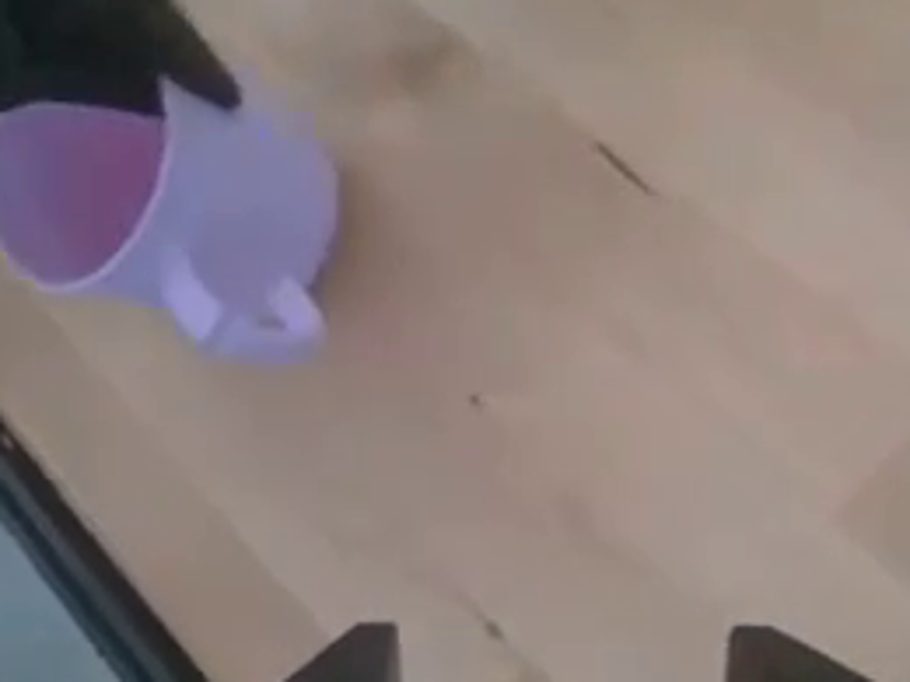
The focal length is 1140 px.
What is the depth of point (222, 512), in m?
0.431
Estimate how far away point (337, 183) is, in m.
0.422
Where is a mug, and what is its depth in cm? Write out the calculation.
Location: (169, 211)
Edges: (150, 302), (171, 86)
Apparent size = √((171 - 150)² + (302 - 86)²) = 217 px
Actual size ≈ 6.5 cm
Distance = focal length × actual size / apparent size = 1140 × 6.5 / 217 = 34.1 cm
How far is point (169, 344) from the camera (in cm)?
45.1
